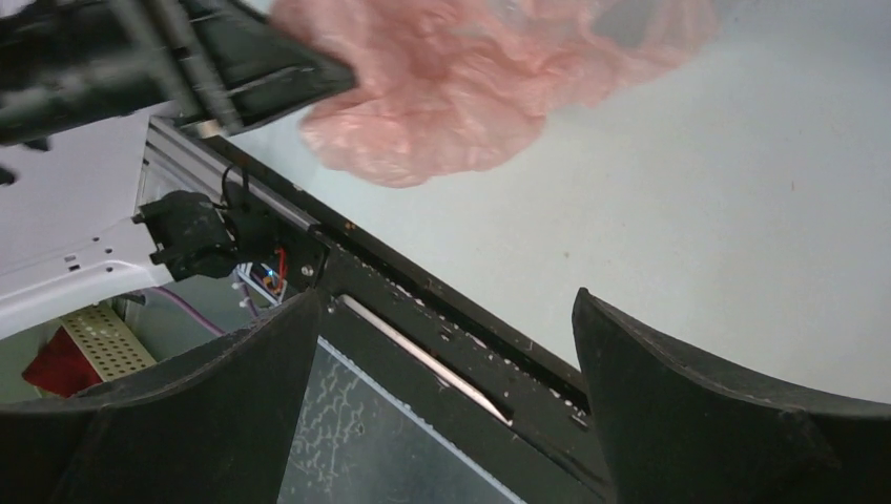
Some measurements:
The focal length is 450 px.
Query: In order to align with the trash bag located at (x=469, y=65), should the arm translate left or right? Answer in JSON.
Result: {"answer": "right"}
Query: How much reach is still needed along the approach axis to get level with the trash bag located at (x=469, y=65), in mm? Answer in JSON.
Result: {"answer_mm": 199}
